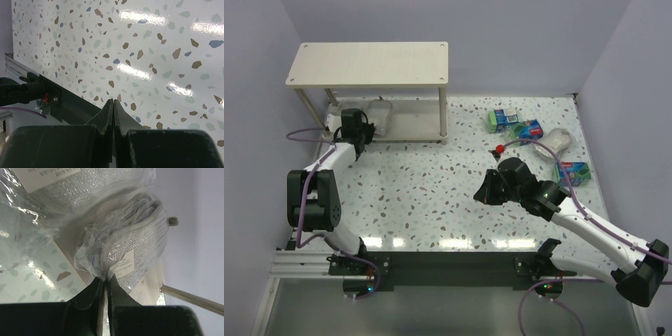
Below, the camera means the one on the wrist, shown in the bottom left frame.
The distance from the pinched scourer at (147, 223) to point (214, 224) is 27.1 cm.
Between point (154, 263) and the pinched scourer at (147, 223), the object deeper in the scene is point (154, 263).
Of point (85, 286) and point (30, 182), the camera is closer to point (30, 182).
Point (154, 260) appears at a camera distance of 19.4 cm.
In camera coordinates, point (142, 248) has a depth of 16.7 cm.
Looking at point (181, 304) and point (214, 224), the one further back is point (181, 304).
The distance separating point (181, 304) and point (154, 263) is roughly 53.5 cm.
